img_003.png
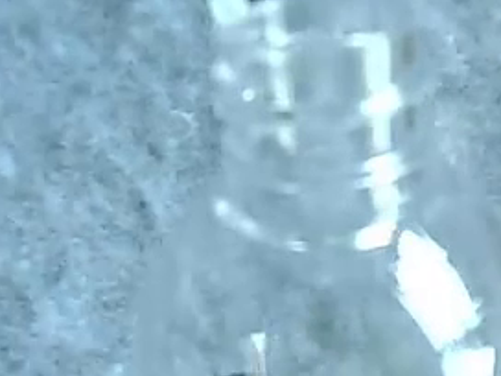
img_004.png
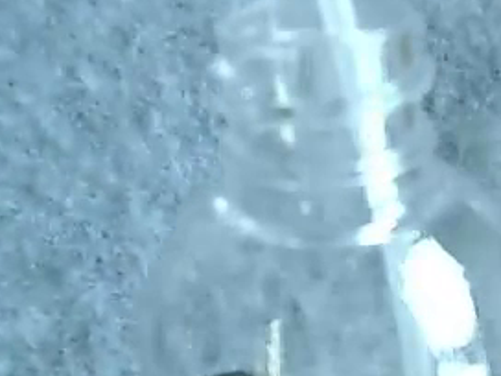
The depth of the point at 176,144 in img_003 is 17.6 centimetres.
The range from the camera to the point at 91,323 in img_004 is 17.5 centimetres.
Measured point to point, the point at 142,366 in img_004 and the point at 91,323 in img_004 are 1.3 centimetres apart.
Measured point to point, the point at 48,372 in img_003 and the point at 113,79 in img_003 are 5.9 centimetres apart.
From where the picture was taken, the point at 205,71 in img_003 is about 17.7 centimetres away.
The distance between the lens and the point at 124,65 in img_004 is 17.6 centimetres.
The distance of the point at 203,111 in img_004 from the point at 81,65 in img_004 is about 2.5 centimetres.
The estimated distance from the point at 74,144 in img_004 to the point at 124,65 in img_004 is 1.9 centimetres.
